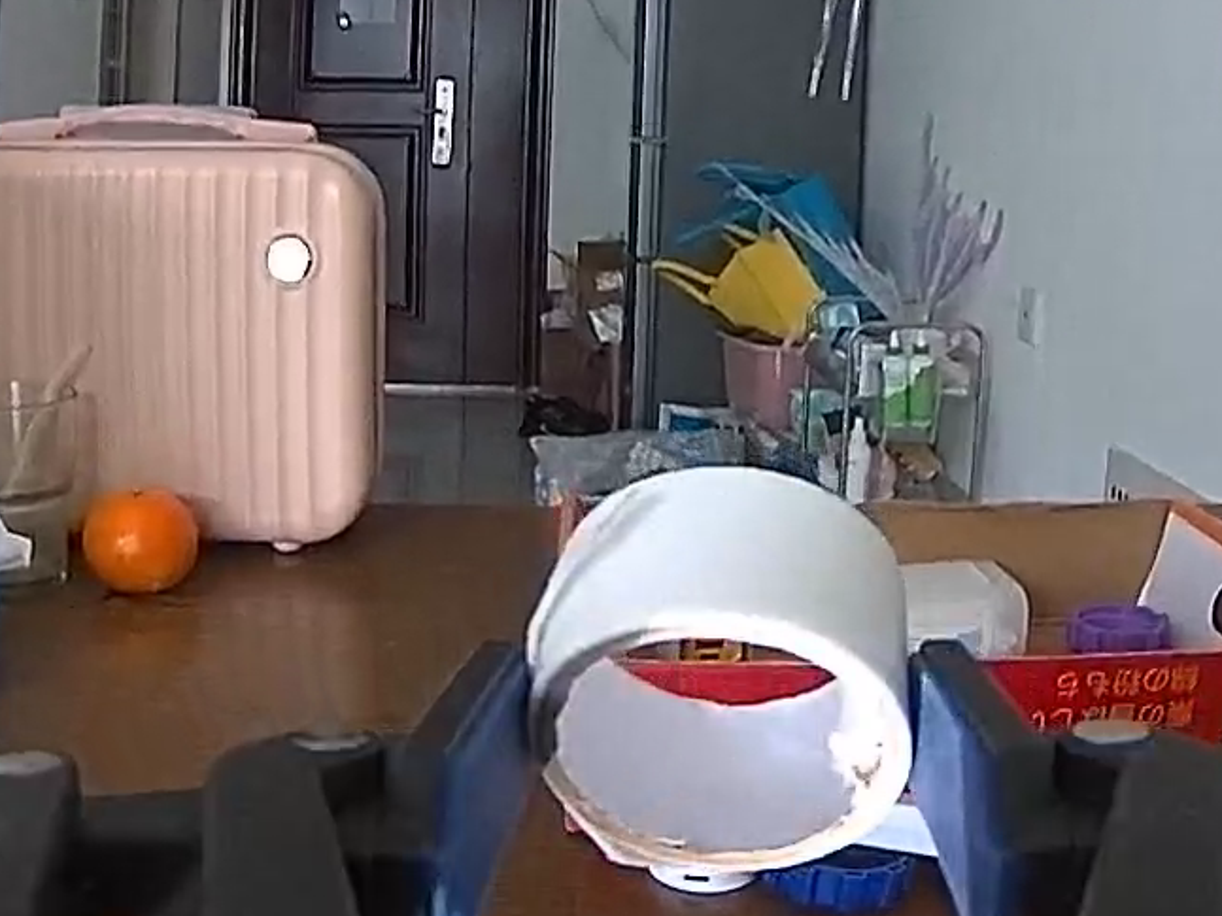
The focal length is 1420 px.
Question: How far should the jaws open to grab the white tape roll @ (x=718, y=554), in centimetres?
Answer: Approx. 3.4 centimetres

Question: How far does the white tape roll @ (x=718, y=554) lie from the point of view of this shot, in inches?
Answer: Approx. 5.2 inches

